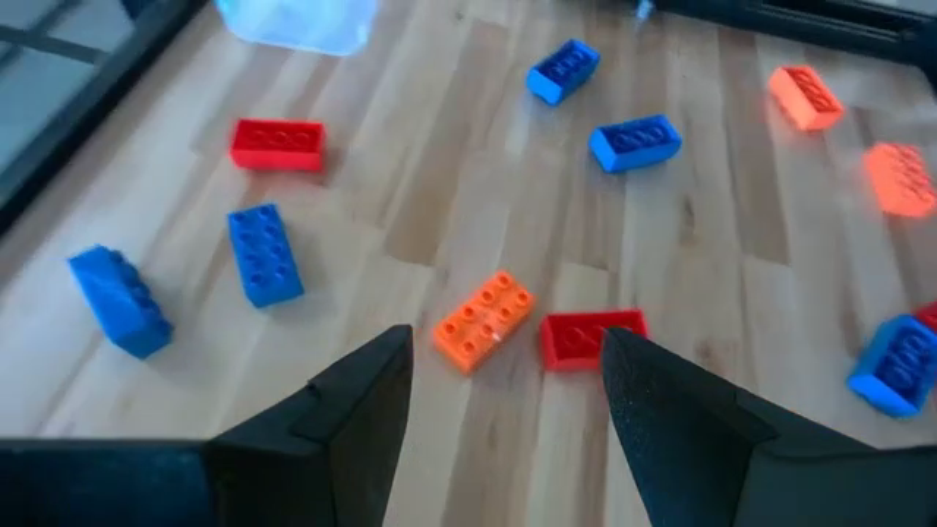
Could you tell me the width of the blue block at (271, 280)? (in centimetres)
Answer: approximately 3.1 centimetres
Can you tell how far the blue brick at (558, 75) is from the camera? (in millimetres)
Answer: approximately 415 millimetres
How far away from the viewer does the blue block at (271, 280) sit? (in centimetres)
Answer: approximately 29.2 centimetres
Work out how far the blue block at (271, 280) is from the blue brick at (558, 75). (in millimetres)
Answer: approximately 293 millimetres
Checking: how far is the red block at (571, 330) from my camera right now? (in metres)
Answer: approximately 0.295 metres
